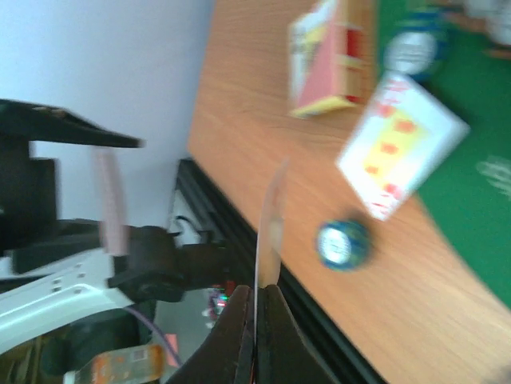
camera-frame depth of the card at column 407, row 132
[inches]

8.2

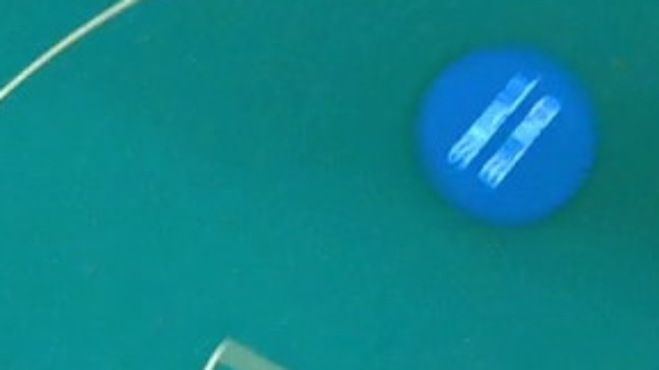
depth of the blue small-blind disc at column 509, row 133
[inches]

9.5

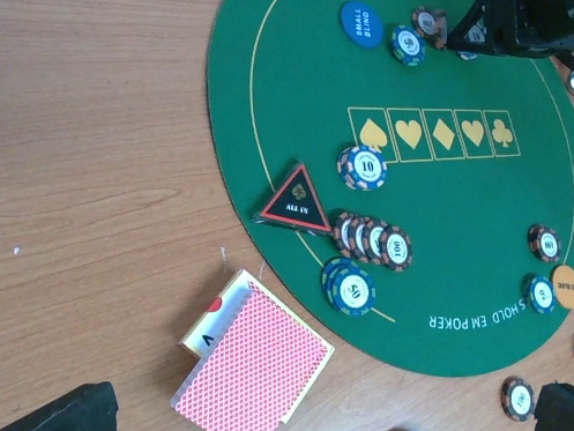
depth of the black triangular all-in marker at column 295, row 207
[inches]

14.0

